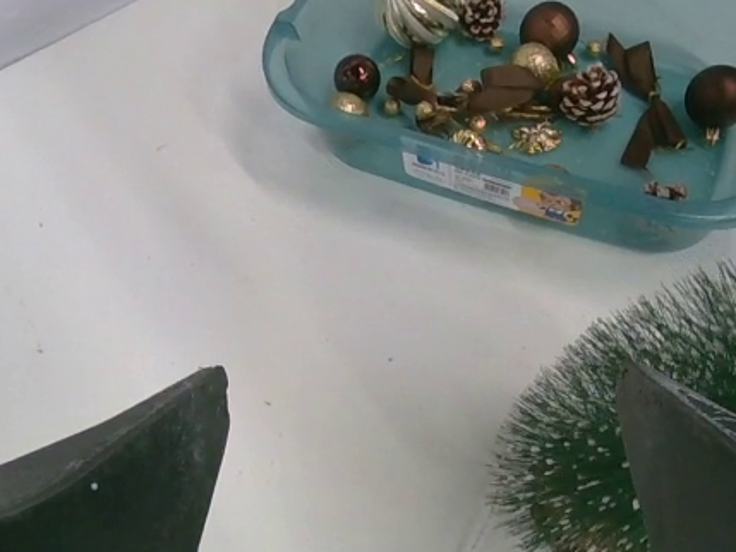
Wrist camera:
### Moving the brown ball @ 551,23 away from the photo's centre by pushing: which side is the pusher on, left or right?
left

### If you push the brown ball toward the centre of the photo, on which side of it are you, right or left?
right

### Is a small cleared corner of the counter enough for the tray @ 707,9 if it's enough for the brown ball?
no

